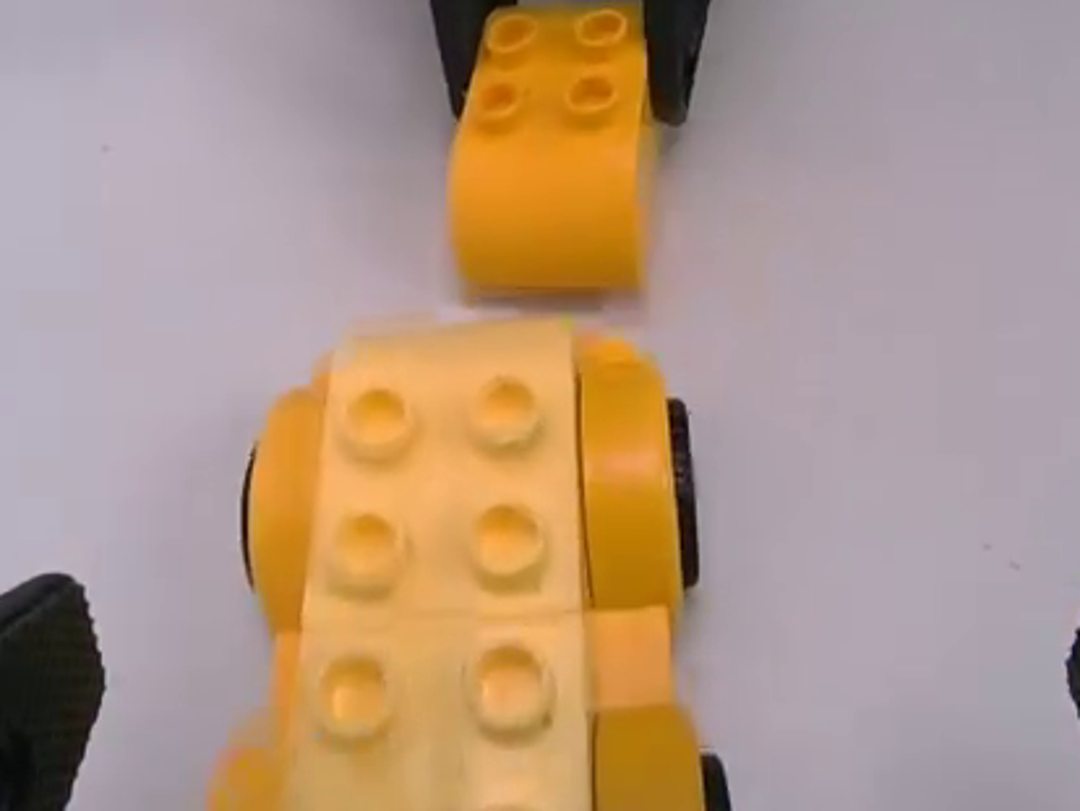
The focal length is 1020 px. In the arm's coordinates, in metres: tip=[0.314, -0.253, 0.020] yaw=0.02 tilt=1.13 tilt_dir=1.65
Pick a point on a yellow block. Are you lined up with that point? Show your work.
Yellow block: at (551, 157)
Where the gripper would land, going straight down: (619, 701)
Error right in the picture ≈ -0.008 m
Error up in the picture ≈ 0.086 m
Picture right, in the arm's axes = (cos(yaw), sin(yaw)) = (cos(0.02), sin(0.02)) = (1.000, 0.020)
Picture up, in the arm's axes = (-sin(yaw), cos(yaw)) = (-0.020, 1.000)
Move = error right × picture right + error up × picture up = -0.008 × (1.000, 0.020) + 0.086 × (-0.020, 1.000) = (-0.010, 0.086) m
New position = tip + move = (0.314, -0.253) + (-0.010, 0.086) = (0.304, -0.167) m
Distance to move = √((-0.010)² + 0.086²) = 0.087 m
Lined up (within 0.02 m)? 0.087 ≥ 0.02, so no
